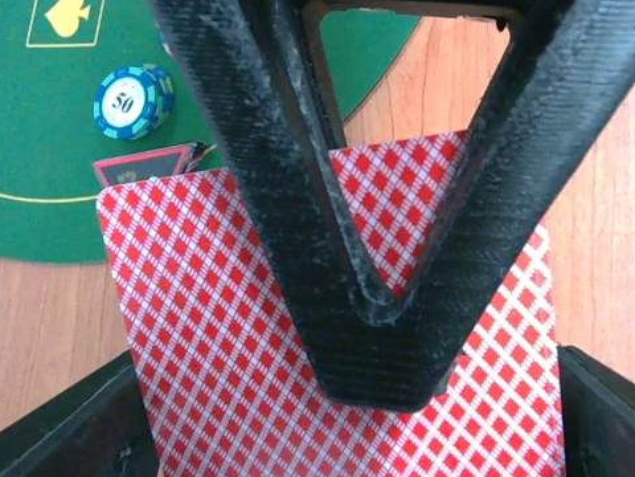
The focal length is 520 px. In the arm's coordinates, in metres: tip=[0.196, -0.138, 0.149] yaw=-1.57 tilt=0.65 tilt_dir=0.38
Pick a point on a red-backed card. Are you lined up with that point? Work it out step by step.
Red-backed card: at (250, 436)
Where the gripper would land if lowered straight down: (353, 381)
Offset right in the image ≈ -0.012 m
Offset up in the image ≈ -0.006 m
Image right, in the arm's axes = (cos(yaw), sin(yaw)) = (cos(-1.57), sin(-1.57)) = (0.001, -1.000)
Image up, in the arm's axes = (-sin(yaw), cos(yaw)) = (1.000, 0.001)
Move = offset right × image right + offset up × image up = -0.012 × (0.001, -1.000) + (-0.006) × (1.000, 0.001) = (-0.006, 0.012) m
Target = tip + move = (0.196, -0.138) + (-0.006, 0.012) = (0.190, -0.126) m
Length of the move = √((-0.006)² + 0.012²) = 0.013 m
Lined up (within 0.02 m)? 0.013 < 0.02, so yes
